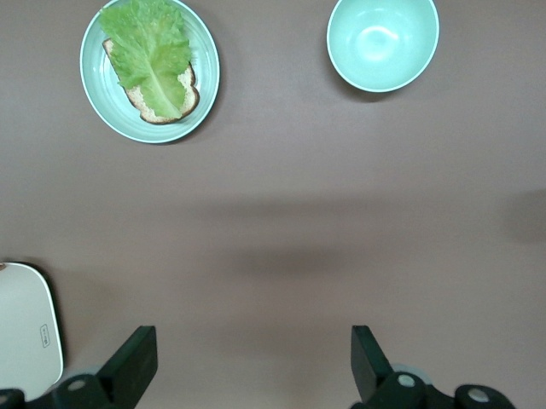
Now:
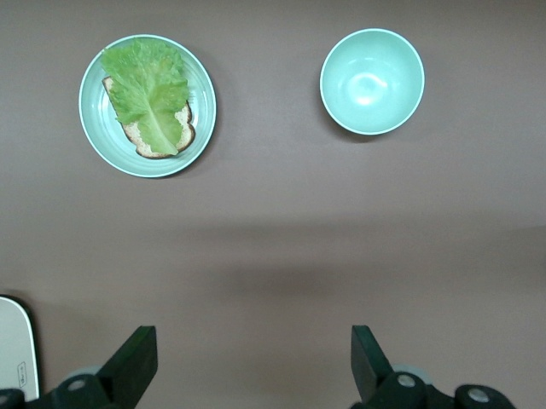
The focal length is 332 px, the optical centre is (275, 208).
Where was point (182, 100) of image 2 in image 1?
[185, 62]
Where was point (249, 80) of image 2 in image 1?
[253, 38]
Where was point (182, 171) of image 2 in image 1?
[187, 136]
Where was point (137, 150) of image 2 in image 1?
[141, 115]
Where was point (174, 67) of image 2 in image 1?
[174, 26]
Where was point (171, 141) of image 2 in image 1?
[175, 105]
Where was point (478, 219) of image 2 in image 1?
[493, 180]
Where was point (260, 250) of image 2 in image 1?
[268, 215]
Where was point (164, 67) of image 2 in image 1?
[164, 27]
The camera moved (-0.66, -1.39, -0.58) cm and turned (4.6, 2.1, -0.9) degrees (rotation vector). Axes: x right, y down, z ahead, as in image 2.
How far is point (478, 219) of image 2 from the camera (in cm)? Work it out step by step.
Match in image 1: (493, 180)
Lens distortion: small
Without the rotation = (493, 180) rotated by (-4.6, -2.1, 0.9) degrees = (476, 210)
Parallax in y = 210 - 219 = -9 px, too small to triangulate
Estimated depth ~ 49.7 cm
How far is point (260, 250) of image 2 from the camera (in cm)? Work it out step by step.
Match in image 1: (268, 215)
Lens distortion: small
Without the rotation = (268, 215) rotated by (-4.6, -2.1, 0.9) degrees = (255, 242)
Parallax in y = 242 - 250 = -8 px, too small to triangulate
Estimated depth ~ 51.6 cm
